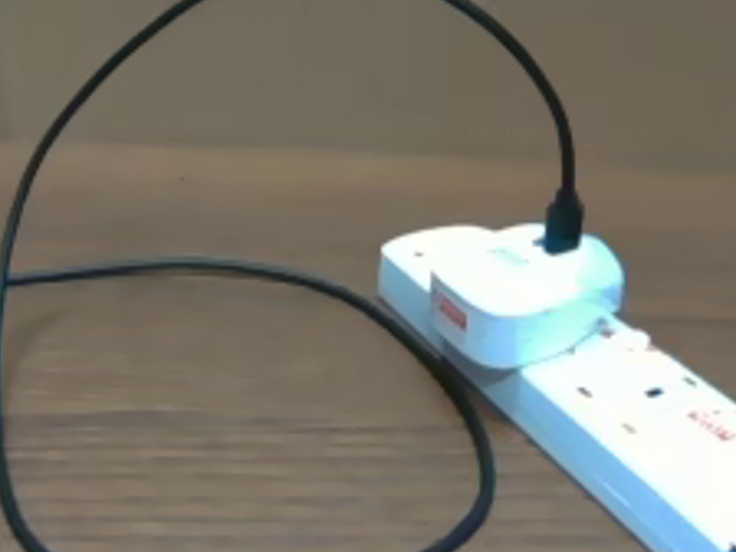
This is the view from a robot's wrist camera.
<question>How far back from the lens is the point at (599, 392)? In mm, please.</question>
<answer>Roughly 397 millimeters.</answer>
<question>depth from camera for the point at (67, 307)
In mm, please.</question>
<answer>That's 464 millimeters.</answer>
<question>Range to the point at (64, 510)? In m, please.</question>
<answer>0.356 meters.</answer>
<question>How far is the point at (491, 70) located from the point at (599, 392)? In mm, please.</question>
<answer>Approximately 270 millimeters.</answer>
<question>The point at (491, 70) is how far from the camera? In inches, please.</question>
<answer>Estimated at 24.2 inches.</answer>
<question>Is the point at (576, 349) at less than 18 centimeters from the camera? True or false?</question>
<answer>false</answer>
